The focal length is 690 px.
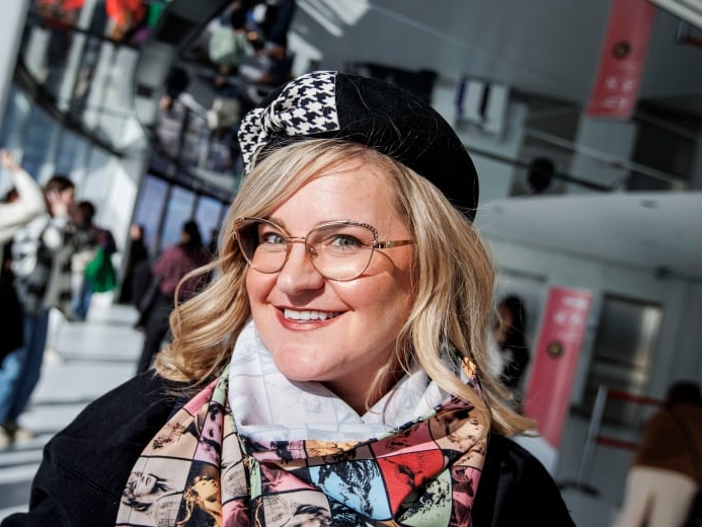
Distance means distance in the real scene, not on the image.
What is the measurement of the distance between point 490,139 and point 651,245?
34.5 feet

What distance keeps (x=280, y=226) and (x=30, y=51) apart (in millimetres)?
3541

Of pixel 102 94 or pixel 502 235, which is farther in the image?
pixel 502 235

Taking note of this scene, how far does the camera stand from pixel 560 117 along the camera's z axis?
5.93 meters

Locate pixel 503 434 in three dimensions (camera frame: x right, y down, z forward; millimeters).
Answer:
(311, 348, 1422)

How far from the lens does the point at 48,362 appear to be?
268 inches

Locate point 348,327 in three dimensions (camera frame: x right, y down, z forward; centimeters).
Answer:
(0, 11, 122)

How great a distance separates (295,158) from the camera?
4.03 feet

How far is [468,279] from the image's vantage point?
143 cm

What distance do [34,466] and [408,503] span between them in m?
3.80

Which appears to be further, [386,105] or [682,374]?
[682,374]

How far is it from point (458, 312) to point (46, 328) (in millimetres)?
3968

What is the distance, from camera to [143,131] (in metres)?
4.24

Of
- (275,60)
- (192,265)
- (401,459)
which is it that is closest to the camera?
(401,459)

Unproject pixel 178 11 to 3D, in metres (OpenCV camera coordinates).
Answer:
(-0.89, -1.30, 3.56)

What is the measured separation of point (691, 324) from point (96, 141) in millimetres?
15419

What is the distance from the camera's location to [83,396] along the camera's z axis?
5748mm

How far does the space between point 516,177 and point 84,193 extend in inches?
121

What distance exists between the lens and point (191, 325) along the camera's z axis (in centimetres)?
146

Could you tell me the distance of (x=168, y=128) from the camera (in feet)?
13.3

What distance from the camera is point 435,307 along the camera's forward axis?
1353 millimetres

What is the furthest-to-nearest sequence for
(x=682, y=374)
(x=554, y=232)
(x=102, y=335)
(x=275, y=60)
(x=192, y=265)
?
1. (x=682, y=374)
2. (x=554, y=232)
3. (x=102, y=335)
4. (x=192, y=265)
5. (x=275, y=60)

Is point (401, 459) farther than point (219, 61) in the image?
No
